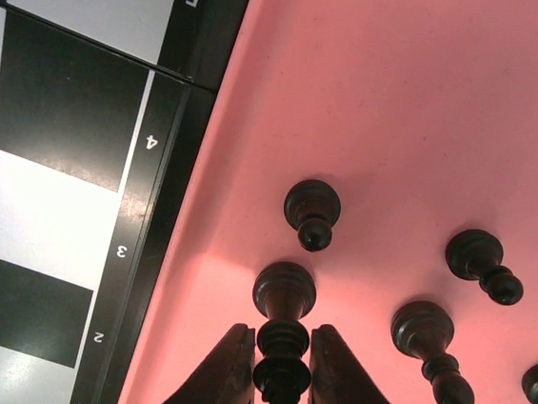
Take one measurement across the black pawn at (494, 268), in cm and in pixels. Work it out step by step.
Physical span ≈ 2.3 cm
Edges: (451, 240), (523, 288)
Apparent span = √((523 − 451)² + (288 − 240)²) = 87 px
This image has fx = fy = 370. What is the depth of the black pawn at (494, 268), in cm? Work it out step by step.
Distance from the camera = focal length × physical span ÷ apparent span = 370 × 2.3 ÷ 87 = 9.8 cm
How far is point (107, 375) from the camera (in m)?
0.118
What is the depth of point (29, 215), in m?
0.097
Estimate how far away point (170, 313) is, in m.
0.120
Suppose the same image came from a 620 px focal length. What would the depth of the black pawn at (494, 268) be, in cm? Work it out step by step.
Distance from the camera = focal length × physical span ÷ apparent span = 620 × 2.3 ÷ 87 = 16.4 cm
